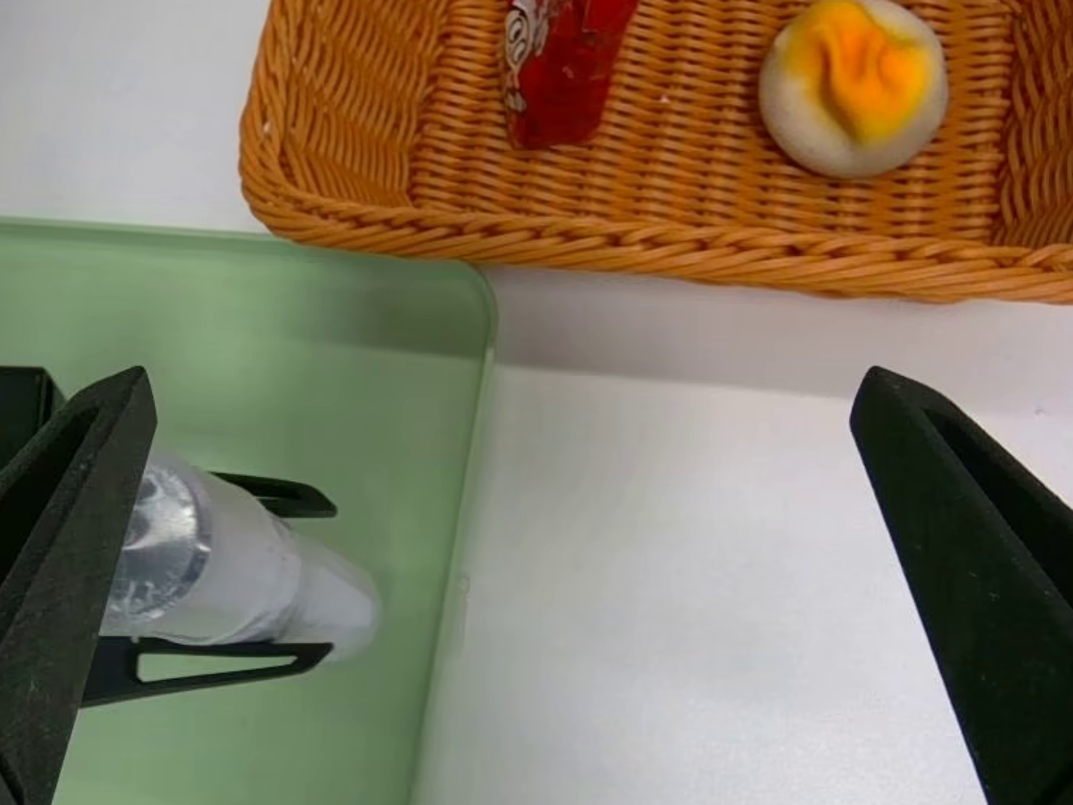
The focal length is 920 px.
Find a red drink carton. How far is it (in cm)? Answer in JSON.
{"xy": [562, 10], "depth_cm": 29.0}
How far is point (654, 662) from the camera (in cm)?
32.4
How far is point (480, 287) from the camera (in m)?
0.368
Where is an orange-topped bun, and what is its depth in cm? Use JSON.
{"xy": [849, 66], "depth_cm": 31.4}
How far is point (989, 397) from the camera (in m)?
0.324
